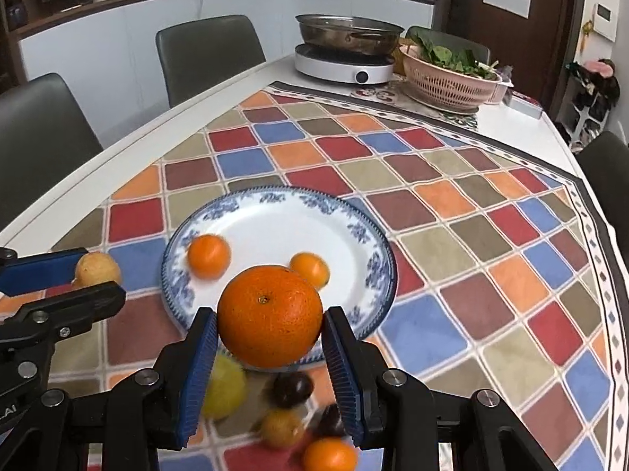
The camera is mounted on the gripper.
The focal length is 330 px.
If the smaller orange at column 310, row 266 drifted to the left in the image, would it gain clearance from the small orange at column 210, row 254?
A) yes
B) no

B

Would a rightward swipe starting at the small orange at column 210, row 254, as seen by the camera, head toward the smaller orange at column 310, row 266?
A) yes
B) no

A

